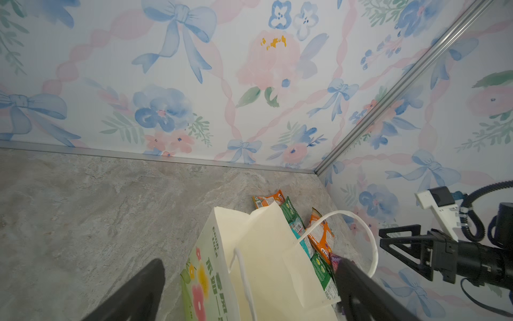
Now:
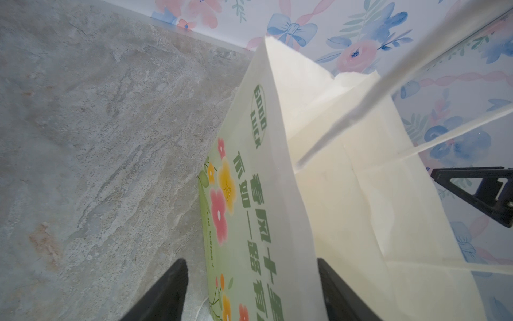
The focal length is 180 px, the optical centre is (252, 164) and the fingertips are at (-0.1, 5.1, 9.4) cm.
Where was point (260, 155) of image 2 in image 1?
[218, 262]
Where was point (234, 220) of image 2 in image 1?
[209, 305]
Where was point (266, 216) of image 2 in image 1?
[223, 296]
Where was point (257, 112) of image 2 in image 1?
[215, 239]
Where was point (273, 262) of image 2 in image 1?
out of view
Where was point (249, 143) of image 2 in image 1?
[213, 254]
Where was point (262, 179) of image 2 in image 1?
[220, 276]
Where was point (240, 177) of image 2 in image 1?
[210, 274]
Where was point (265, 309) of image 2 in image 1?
out of view
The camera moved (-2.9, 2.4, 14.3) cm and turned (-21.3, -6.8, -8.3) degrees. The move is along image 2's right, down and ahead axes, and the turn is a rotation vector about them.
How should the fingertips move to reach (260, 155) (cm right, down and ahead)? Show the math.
In image 1: (218, 262)
Lens distortion: small, but non-square pixels can throw off triangulation
Depth by eye ≈ 10.8 cm
Right of the camera = (x - centre x) × depth / focal length = (260 - 252) × 10.8 / 180 = 0.5 cm
Down from the camera = (y - centre y) × depth / focal length = (155 - 164) × 10.8 / 180 = -0.5 cm
From the fingertips = (right, down, depth) - fingertips = (0.5, -0.5, 10.8) - (-0.1, 5.1, 9.4) = (0.6, -5.6, 1.4) cm
Would the fingertips close on that exact spot? no
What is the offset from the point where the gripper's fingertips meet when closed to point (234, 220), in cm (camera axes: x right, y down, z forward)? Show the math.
In image 1: (209, 305)
Lens distortion: small
With the camera's turn undone = (209, 305) rotated by (21.3, 6.8, 8.3) degrees = (225, 212)
Shift in x = 225 - 234 = -9 px, too small to triangulate
Depth by eye ≈ 16.0 cm
Right of the camera ≈ -1.6 cm
Down from the camera ≈ 4.6 cm
From the fingertips = (right, down, depth) - fingertips = (-1.6, 4.6, 16.0) - (-0.1, 5.1, 9.4) = (-1.5, -0.5, 6.6) cm
Would the fingertips close on that exact spot? no
